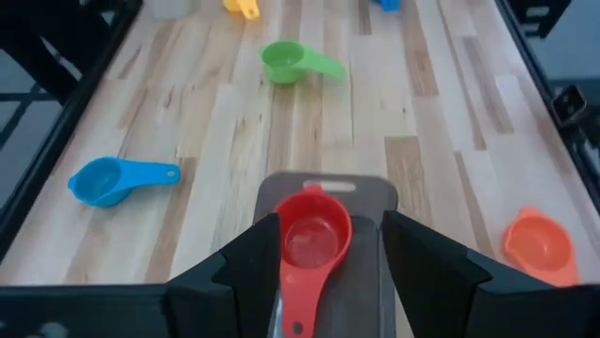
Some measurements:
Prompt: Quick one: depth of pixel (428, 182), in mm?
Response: 387mm.

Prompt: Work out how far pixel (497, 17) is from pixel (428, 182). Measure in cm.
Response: 38.1cm.

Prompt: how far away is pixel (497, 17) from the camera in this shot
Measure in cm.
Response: 54.2cm.

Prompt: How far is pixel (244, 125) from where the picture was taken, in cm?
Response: 46.3cm.

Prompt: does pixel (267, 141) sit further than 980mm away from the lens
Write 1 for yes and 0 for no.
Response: 0

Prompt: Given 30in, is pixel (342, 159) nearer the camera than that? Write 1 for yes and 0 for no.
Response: 1

